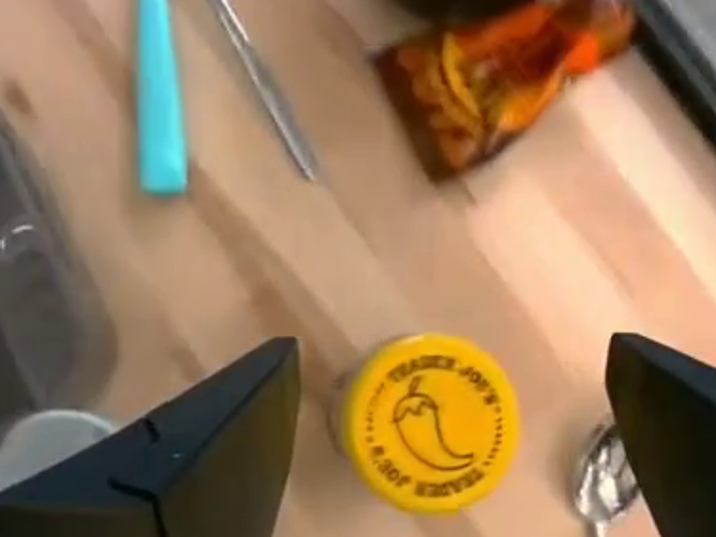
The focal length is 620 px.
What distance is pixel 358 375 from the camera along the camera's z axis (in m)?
0.172

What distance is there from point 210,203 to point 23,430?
0.127 meters

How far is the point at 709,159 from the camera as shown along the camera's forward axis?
312 mm

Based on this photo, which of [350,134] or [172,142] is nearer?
[172,142]

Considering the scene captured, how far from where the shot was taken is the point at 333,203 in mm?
288

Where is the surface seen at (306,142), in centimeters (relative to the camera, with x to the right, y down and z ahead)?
(-2.3, -5.9, 29.1)

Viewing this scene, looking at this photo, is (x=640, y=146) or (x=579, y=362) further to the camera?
(x=640, y=146)

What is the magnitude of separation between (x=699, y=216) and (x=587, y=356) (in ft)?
0.322

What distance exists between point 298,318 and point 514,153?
0.132 m

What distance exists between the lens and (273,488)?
3.67 inches

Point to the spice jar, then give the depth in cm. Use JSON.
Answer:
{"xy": [428, 419], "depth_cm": 16.5}

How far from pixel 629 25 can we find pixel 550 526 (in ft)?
0.761

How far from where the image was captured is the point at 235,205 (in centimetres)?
28.3

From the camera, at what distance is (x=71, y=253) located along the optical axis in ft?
0.891

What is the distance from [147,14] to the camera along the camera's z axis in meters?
0.285

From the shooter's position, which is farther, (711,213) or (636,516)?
(711,213)

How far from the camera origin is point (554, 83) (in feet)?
0.935

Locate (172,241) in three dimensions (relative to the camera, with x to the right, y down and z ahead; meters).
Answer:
(-0.080, -0.012, 0.277)
